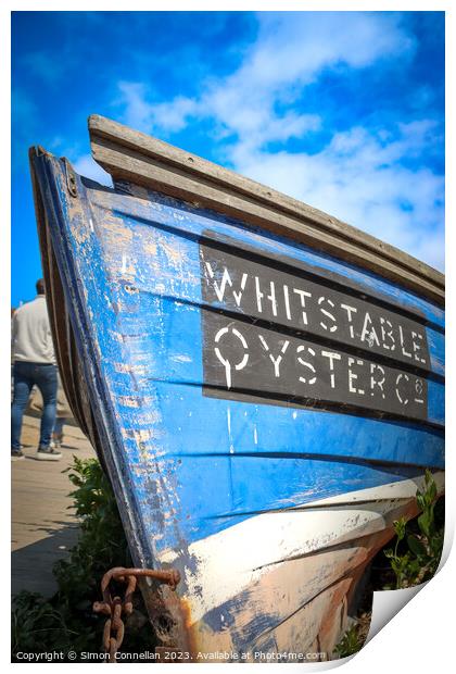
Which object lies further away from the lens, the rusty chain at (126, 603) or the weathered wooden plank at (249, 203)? The weathered wooden plank lies farther out.
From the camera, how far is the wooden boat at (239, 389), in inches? 83.9 inches or so.
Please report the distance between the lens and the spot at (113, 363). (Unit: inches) Its depth is about 78.6 inches.
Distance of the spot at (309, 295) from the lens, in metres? Around 2.297 metres.
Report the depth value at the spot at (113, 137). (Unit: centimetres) Close to 203.4 centimetres.
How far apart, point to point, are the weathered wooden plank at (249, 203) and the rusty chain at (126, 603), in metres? They're about 1.004 metres apart.
